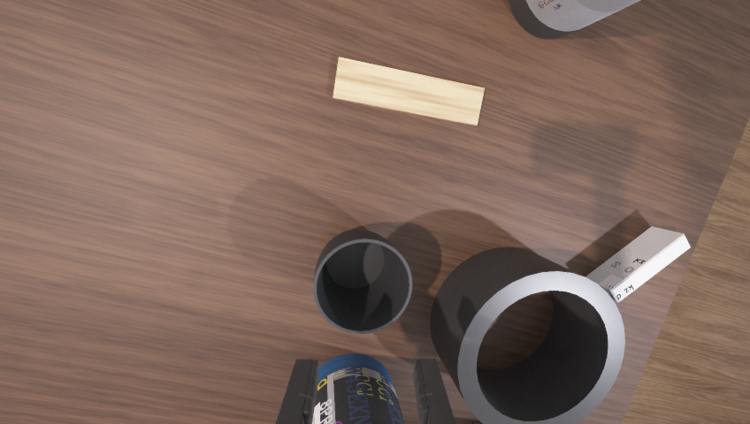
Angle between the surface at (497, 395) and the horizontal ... 90 deg
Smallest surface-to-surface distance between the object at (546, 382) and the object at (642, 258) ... 1.5 centimetres
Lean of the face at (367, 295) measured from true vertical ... 13 deg
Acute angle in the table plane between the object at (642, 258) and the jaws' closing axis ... 36 deg
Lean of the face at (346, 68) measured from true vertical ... 90 deg
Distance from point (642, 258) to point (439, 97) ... 16.3 centimetres
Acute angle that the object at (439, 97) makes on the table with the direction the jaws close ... 9 deg
